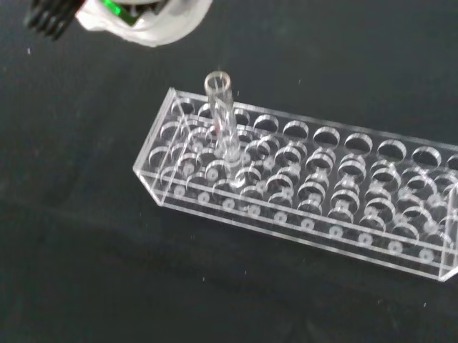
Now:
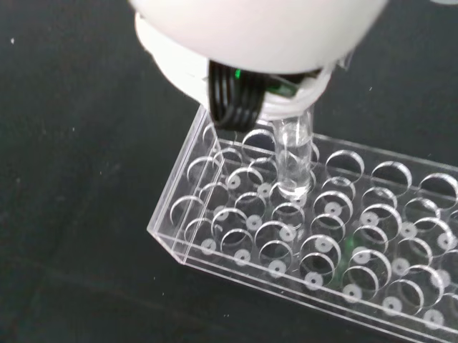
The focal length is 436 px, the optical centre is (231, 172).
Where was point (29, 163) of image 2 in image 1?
[44, 138]
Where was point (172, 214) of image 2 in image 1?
[151, 159]
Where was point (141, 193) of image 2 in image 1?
[129, 157]
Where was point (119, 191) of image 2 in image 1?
[113, 156]
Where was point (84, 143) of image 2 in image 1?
[86, 123]
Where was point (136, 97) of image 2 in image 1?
[125, 89]
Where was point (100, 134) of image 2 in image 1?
[98, 117]
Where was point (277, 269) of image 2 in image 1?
[228, 204]
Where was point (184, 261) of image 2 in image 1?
[162, 202]
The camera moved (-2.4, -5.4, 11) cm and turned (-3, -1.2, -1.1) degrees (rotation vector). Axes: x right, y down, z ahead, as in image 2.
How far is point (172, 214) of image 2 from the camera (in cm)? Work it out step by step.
In image 1: (151, 159)
Lens distortion: small
With the camera's turn undone = (151, 159) rotated by (3, 1.2, 1.1) degrees = (161, 135)
Parallax in y = 135 - 214 = -79 px
Pixels from centre = 135 - 172 = -37 px
Depth = (focal length * move down - pixels from centre * move ahead) / parallax = (436 * (-5.4) - (-37) * 11) / (-79) = (-2354.4 - (-407)) / (-79) = -1947.4 / (-79) = 24.7 cm
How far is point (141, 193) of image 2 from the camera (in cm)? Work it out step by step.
In image 1: (129, 157)
Lens distortion: small
With the camera's turn undone = (129, 157) rotated by (3, 1.2, 1.1) degrees = (139, 132)
Parallax in y = 132 - 193 = -61 px
Pixels from centre = 132 - 172 = -40 px
Depth = (focal length * move down - pixels from centre * move ahead) / parallax = (436 * (-5.4) - (-40) * 11) / (-61) = (-2354.4 - (-440)) / (-61) = -1914.4 / (-61) = 31.4 cm
